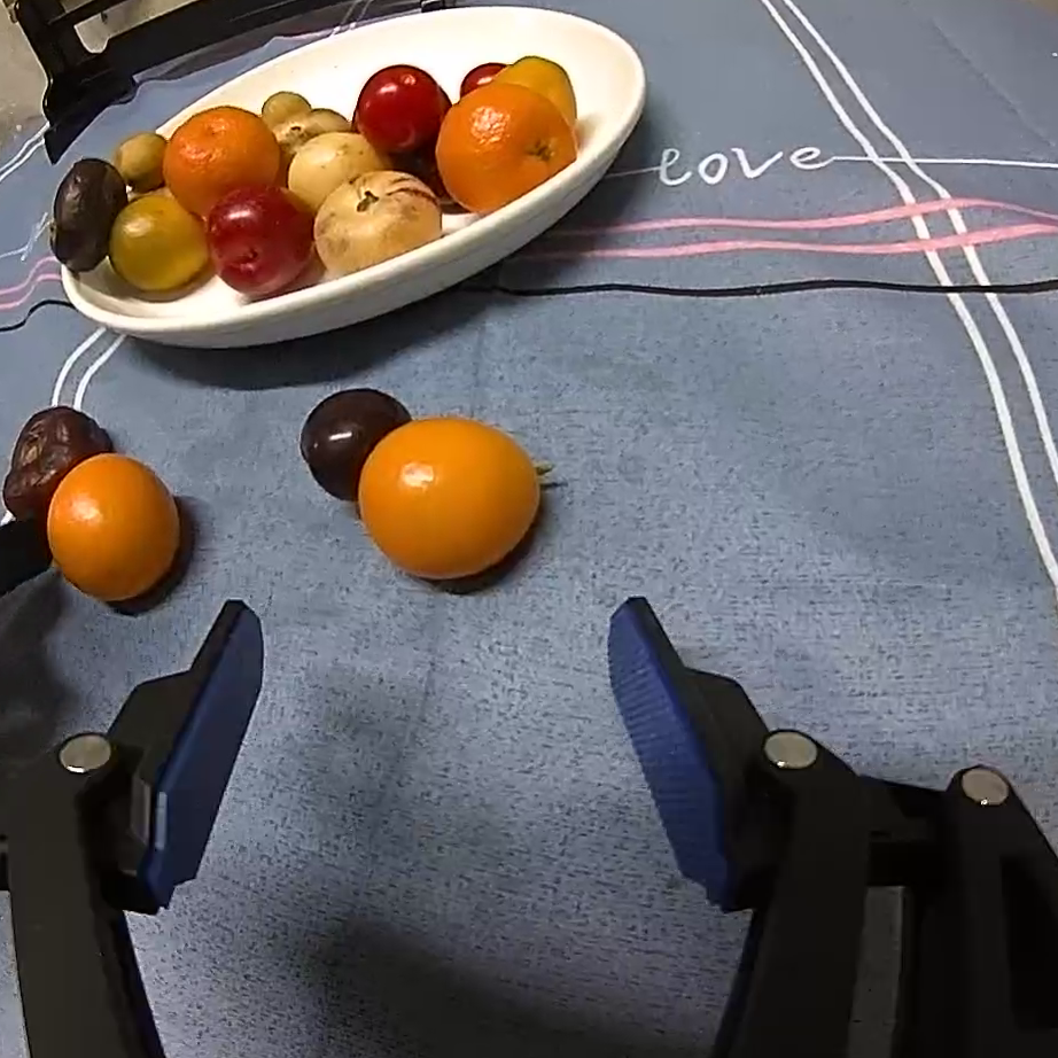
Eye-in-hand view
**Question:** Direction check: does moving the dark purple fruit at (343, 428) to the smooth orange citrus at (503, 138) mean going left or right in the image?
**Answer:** Right.

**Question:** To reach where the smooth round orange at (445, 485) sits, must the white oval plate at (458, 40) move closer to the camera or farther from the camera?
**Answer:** Closer.

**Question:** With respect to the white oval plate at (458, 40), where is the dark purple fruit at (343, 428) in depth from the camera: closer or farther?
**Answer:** Closer.

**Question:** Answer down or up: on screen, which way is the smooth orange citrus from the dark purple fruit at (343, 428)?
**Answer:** Up.

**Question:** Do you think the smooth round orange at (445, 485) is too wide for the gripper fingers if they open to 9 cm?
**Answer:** Nope.

